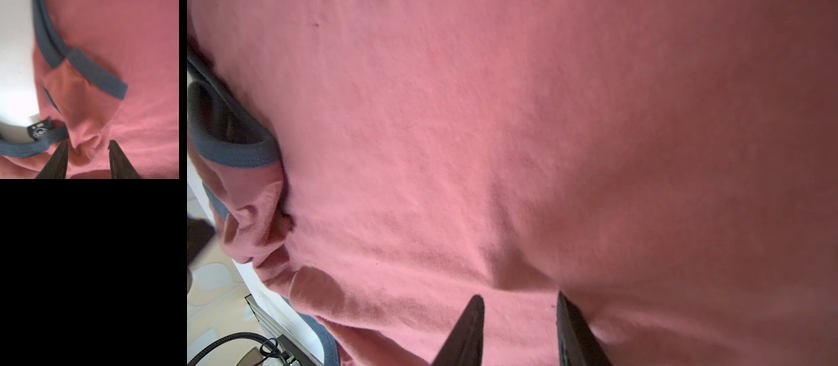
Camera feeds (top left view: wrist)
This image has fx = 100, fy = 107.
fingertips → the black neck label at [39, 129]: 9 cm.
